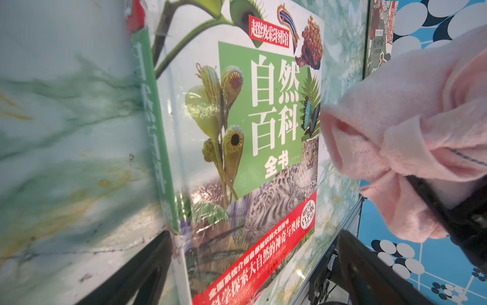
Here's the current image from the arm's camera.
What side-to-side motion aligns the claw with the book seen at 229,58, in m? The sideways correction needed to align the end effector with the book seen at 229,58 is 0.014 m left.
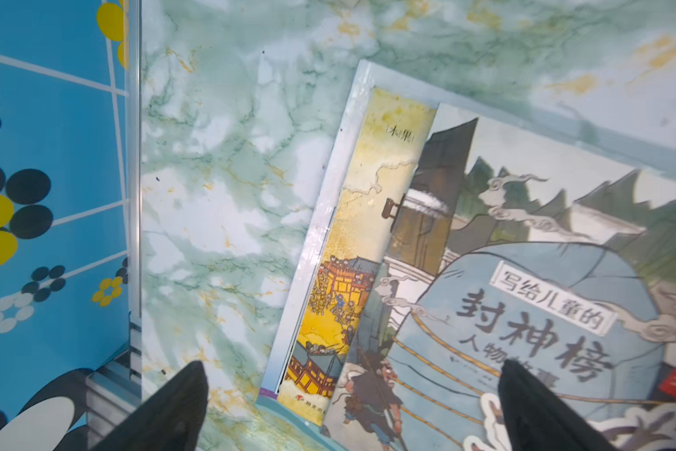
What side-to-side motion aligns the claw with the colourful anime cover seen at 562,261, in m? The sideways correction needed to align the end effector with the colourful anime cover seen at 562,261 is 0.111 m right.
